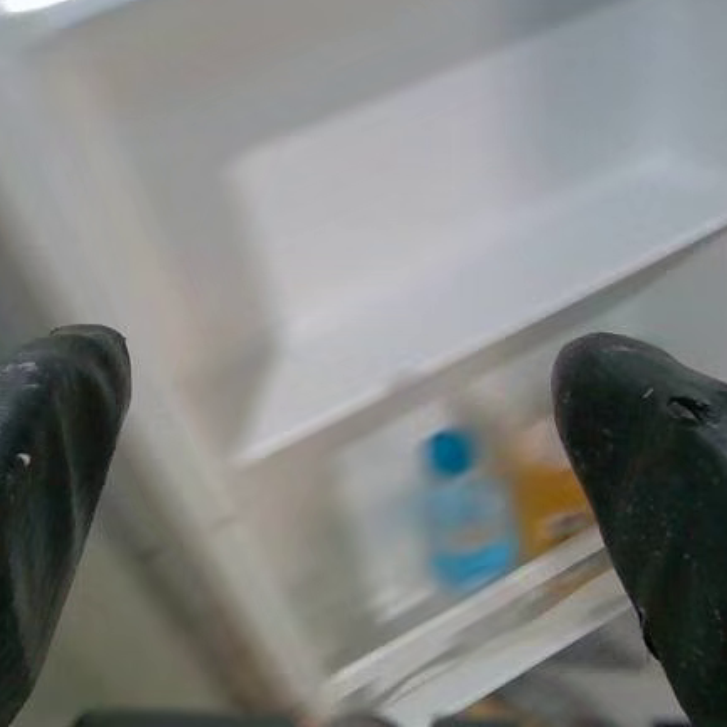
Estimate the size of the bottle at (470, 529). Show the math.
Physical size ≈ 11.0 cm
Endpoints: (456, 430), (478, 584)
Apparent size = √((478 - 456)² + (584 - 430)²) = 156 px
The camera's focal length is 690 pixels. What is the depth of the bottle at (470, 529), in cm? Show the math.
Distance = focal length · physical size / apparent size = 690 · 11.0 / 156 = 48.7 cm
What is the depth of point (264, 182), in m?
0.333
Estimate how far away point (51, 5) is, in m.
0.204
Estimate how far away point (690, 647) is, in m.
0.070
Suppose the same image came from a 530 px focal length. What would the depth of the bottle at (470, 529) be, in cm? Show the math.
Distance = focal length · physical size / apparent size = 530 · 11.0 / 156 = 37.4 cm
